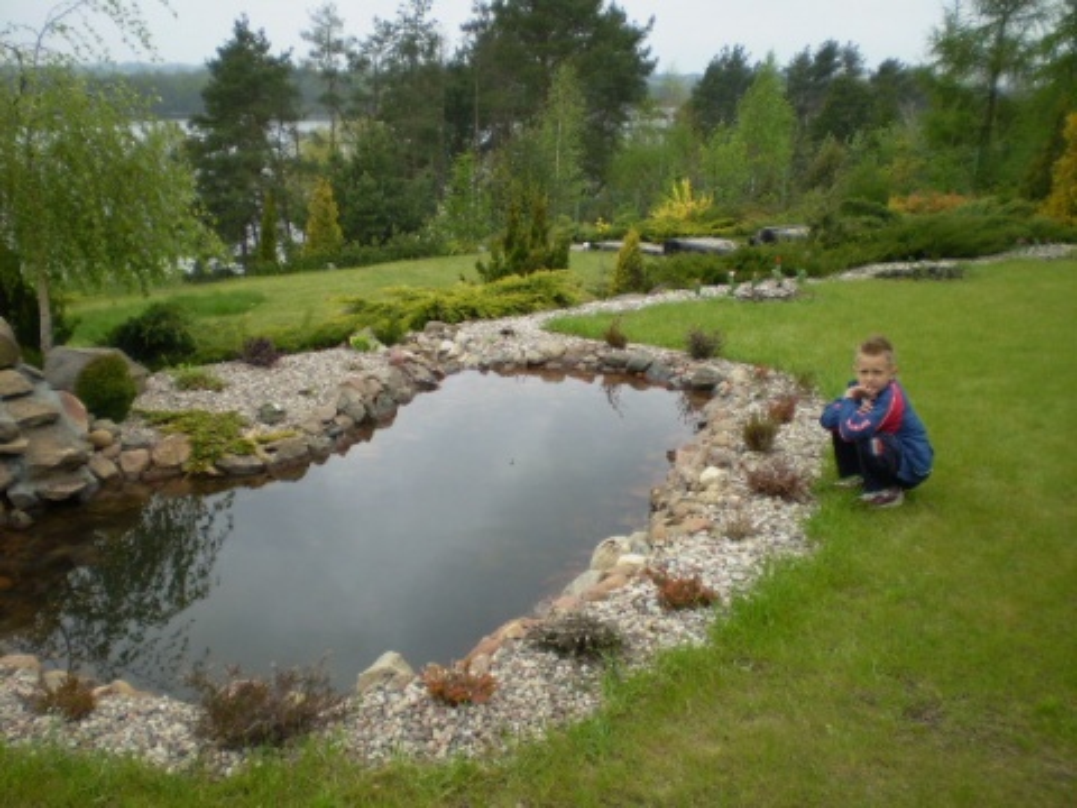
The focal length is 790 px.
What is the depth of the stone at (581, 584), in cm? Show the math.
Edges: (561, 595), (601, 572)
Actual size: about 30.9 cm
Size in the image = sqrt((601 - 561)^2 + (595 - 572)^2) = 46 px
Distance from the camera = focal length * actual size / size in the image = 790 * 30.9 / 46 = 530.7 cm
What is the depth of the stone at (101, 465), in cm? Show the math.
Edges: (93, 454), (116, 477)
Actual size: about 30.6 cm
Size in the image = sqrt((116 - 93)^2 + (477 - 454)^2) = 33 px
Distance from the camera = focal length * actual size / size in the image = 790 * 30.6 / 33 = 732.5 cm
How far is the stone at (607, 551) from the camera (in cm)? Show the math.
Edges: (590, 569), (624, 535)
Actual size: about 34.5 cm
Size in the image = sqrt((624 - 590)^2 + (569 - 535)^2) = 48 px
Distance from the camera = focal length * actual size / size in the image = 790 * 34.5 / 48 = 567.8 cm
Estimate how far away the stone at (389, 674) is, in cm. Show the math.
Edges: (357, 692), (404, 656)
Actual size: about 31.5 cm
Size in the image = sqrt((404 - 357)^2 + (692 - 656)^2) = 59 px
Distance from the camera = focal length * actual size / size in the image = 790 * 31.5 / 59 = 421.8 cm
